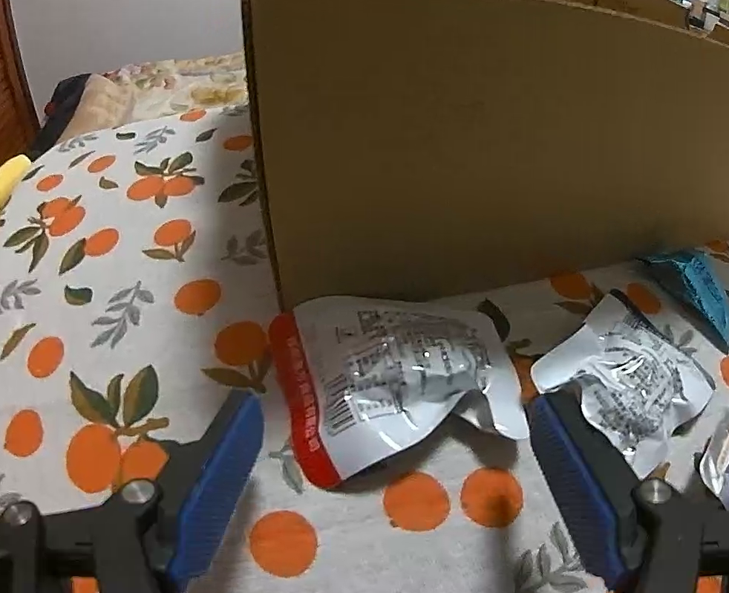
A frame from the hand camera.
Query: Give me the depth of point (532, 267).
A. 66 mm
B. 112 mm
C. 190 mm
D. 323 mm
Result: C
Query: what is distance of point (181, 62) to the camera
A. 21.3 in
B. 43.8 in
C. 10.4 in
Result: B
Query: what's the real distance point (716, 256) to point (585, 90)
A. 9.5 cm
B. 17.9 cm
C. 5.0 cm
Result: B
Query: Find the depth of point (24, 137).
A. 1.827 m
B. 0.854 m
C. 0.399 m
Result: B
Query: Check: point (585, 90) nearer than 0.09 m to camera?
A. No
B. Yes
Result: A
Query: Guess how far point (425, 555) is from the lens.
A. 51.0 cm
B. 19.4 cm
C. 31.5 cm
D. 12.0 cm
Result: D
